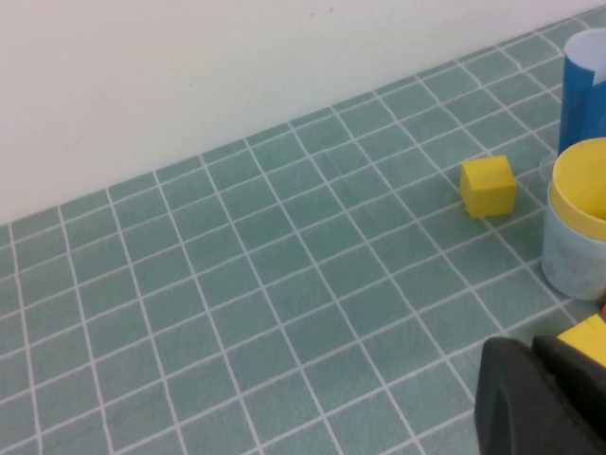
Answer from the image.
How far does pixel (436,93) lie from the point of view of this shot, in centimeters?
About 61.4 cm.
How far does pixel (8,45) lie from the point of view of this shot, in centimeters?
About 46.0 cm.
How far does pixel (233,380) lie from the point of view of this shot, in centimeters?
About 42.8 cm.
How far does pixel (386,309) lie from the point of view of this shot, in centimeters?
About 44.7 cm.
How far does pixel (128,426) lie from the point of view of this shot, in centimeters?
About 41.8 cm.
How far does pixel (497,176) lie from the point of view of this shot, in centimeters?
About 47.0 cm.
